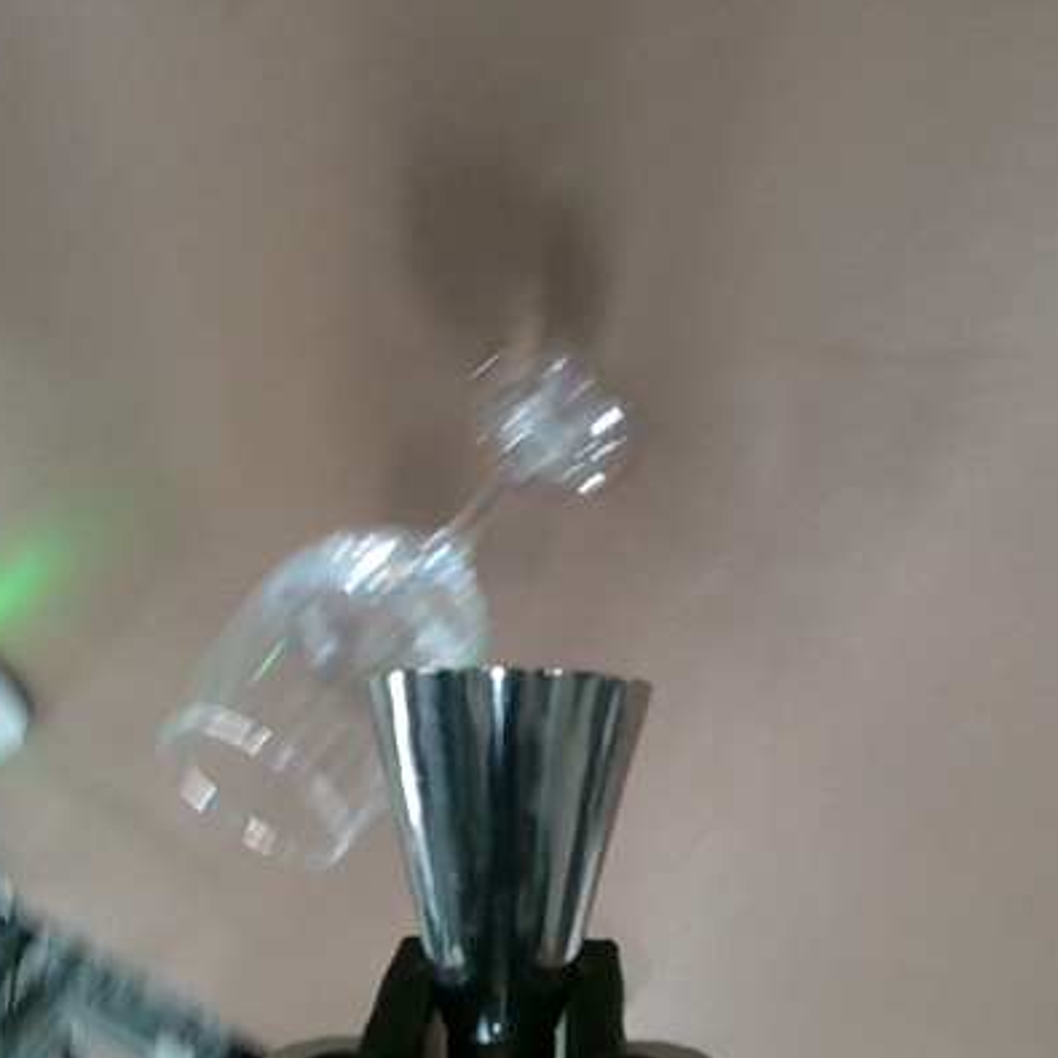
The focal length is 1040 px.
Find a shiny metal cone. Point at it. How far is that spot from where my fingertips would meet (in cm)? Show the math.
Where the fingertips would meet: pixel (505, 1041), depth ≈ 16.4 cm
Shiny metal cone: pixel (504, 759), depth ≈ 13.5 cm
Forward = object depth - fingertip depth = 13.5 - 16.4 = -2.9 cm
Right of the fingertips ≈ 0.2 cm
Down from the fingertips ≈ -4.8 cm
Total distance = √(forward² + right² + down²) = √((-2.9)² + 0.2² + (-4.8)²) = 5.6 cm
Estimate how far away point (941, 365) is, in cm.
32.9
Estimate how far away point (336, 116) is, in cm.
35.8
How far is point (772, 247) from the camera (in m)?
0.33
